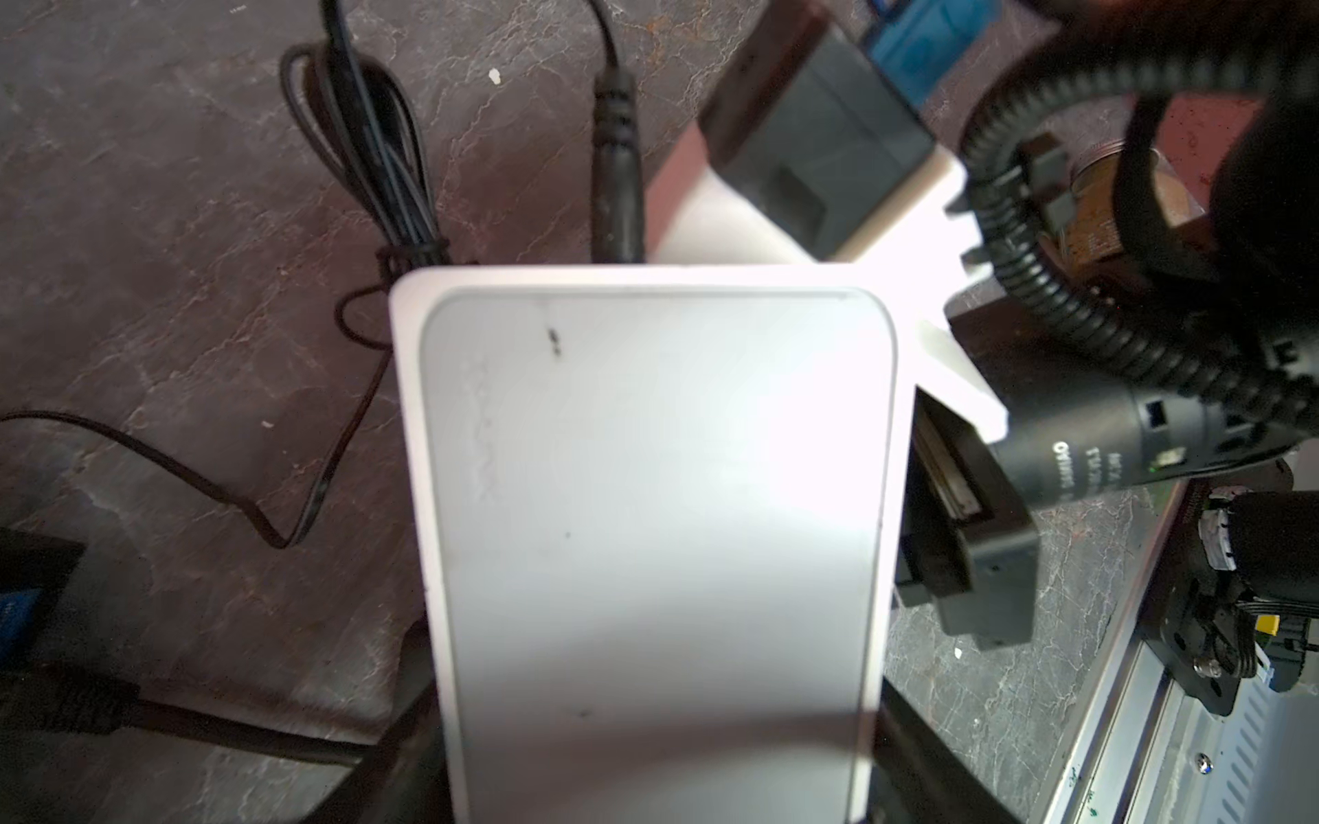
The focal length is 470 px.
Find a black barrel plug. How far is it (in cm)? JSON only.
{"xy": [617, 178], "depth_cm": 6.6}
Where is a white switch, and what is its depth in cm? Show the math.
Pixel: (642, 500)
Edge pixels: (419, 547), (897, 542)
Span in the image = √((897 - 419)² + (547 - 542)²) = 478 px
Actual span ≈ 6.9 cm
Distance from the camera = focal length · actual span / span in the image = 470 · 6.9 / 478 = 6.8 cm
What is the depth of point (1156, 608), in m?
0.277
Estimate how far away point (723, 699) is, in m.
0.072
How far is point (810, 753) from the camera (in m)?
0.074
